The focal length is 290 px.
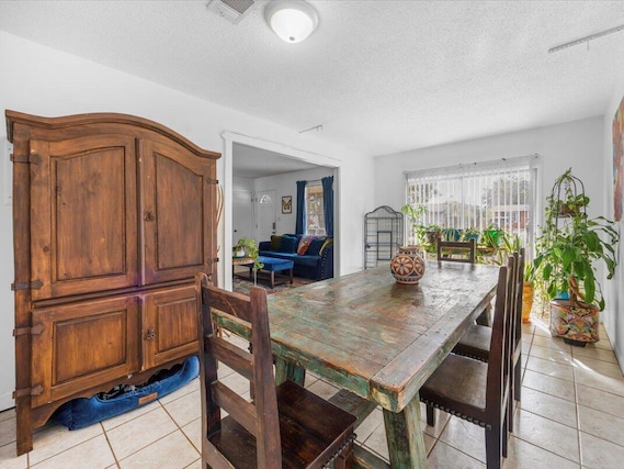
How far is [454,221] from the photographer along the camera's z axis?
4.40 metres

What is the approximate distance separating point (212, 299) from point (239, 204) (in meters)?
7.48

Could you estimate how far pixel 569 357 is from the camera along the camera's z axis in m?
2.38

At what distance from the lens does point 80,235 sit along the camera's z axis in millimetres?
1714

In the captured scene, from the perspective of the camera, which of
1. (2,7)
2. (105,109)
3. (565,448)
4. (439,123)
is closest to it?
(565,448)

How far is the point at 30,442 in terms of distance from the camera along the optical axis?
1.60 metres

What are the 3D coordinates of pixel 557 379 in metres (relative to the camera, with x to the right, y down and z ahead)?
(1.85, 1.09, 2.06)

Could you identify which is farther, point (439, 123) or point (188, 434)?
point (439, 123)

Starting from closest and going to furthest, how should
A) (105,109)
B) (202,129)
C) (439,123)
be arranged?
1. (105,109)
2. (202,129)
3. (439,123)

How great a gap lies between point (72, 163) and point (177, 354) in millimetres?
1353

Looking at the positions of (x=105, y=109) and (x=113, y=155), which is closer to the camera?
(x=113, y=155)

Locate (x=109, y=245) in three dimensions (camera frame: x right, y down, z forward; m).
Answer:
(-1.22, 0.07, 1.81)

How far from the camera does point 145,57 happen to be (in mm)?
2212

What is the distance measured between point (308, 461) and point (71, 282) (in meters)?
1.62

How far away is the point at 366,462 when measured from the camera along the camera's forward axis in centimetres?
108

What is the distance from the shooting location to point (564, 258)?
2404mm

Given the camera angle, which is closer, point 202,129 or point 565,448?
point 565,448

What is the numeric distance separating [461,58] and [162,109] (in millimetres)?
2525

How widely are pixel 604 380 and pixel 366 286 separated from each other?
6.48 feet

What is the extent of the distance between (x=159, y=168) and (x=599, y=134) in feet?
15.1

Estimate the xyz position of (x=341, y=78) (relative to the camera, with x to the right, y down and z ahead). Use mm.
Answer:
(262, -1330, 2442)

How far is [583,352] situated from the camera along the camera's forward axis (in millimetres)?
2453

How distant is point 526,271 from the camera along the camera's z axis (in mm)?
3303
